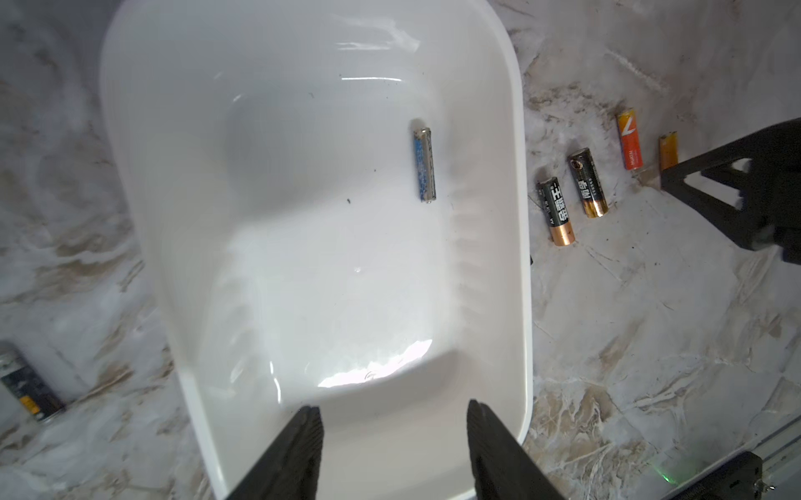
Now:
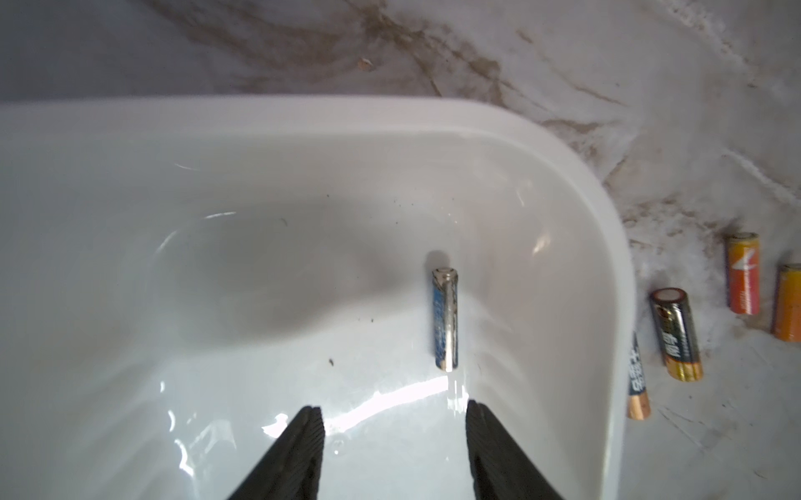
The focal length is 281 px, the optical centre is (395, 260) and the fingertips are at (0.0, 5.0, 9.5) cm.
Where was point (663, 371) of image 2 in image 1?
[585, 218]
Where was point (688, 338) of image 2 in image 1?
[595, 182]
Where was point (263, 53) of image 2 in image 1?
out of view
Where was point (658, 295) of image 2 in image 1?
[572, 154]
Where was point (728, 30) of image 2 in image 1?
out of view
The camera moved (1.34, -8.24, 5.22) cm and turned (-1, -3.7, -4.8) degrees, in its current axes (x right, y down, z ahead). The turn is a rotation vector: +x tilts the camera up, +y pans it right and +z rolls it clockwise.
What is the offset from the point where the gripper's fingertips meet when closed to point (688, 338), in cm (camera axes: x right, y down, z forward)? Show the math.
In image 1: (595, 182)
Lens distortion: small, but non-square pixels can throw off triangulation
Depth by eye ~ 14.2 cm
Right of the camera ~ 14.9 cm
Down from the camera ~ 3.7 cm
From the fingertips = (right, down, depth) - fingertips = (14.9, 3.7, 14.2) - (0.0, 5.0, 9.5) = (14.9, -1.3, 4.7) cm
If I closed now, would that point be between the fingertips? no
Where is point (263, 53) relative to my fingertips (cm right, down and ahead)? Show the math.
In image 1: out of view, so can't triangulate
Depth by eye ~ 10.2 cm
Right of the camera ~ -4.8 cm
Down from the camera ~ -7.0 cm
From the fingertips = (right, down, depth) - fingertips = (-4.8, -7.0, 10.2) - (0.0, 5.0, 9.5) = (-4.8, -12.0, 0.7) cm
If I closed now, would that point be between the fingertips? no
